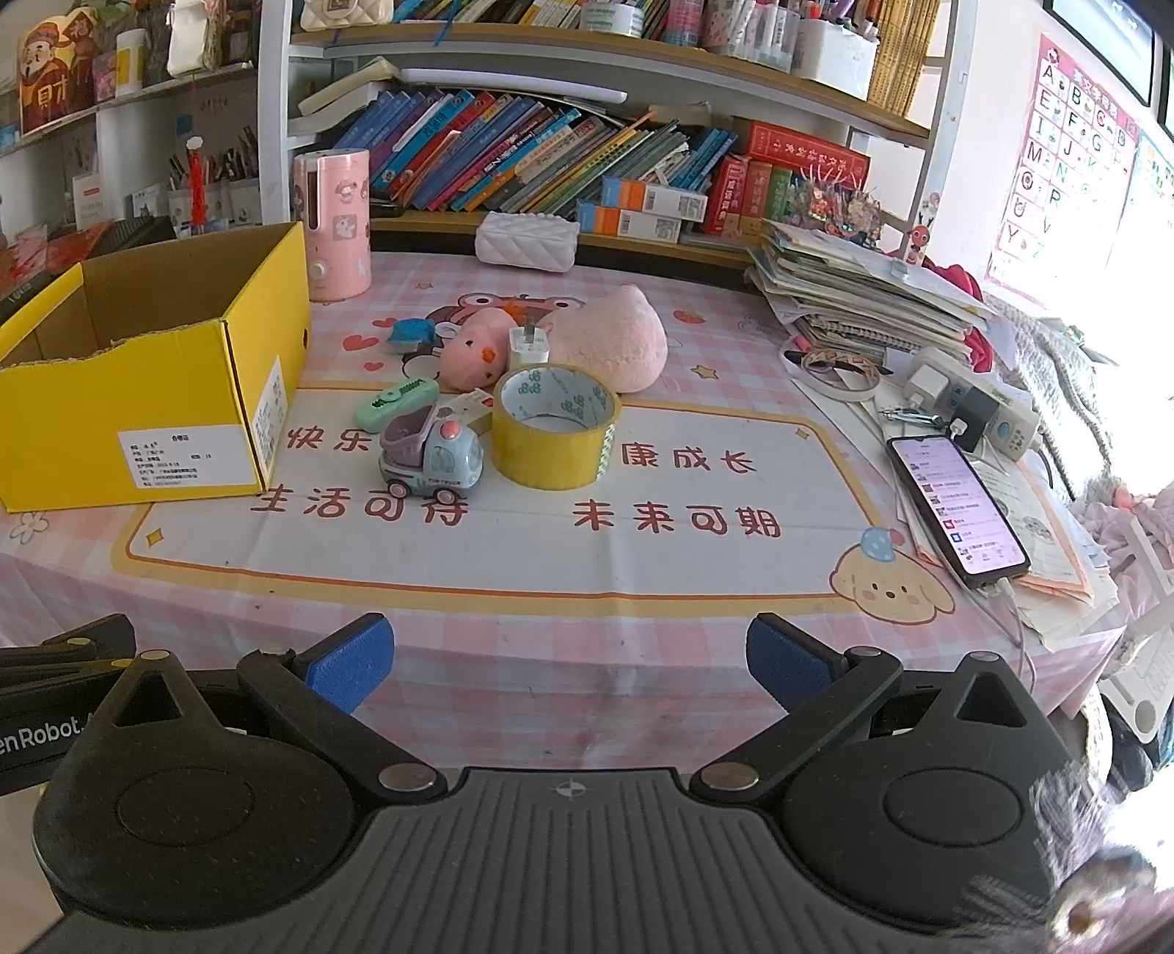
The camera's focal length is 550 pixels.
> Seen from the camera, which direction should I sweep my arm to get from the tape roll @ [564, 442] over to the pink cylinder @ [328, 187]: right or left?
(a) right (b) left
b
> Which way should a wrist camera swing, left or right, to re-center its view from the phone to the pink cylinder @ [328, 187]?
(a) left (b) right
a
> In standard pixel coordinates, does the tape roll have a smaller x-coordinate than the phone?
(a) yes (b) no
a
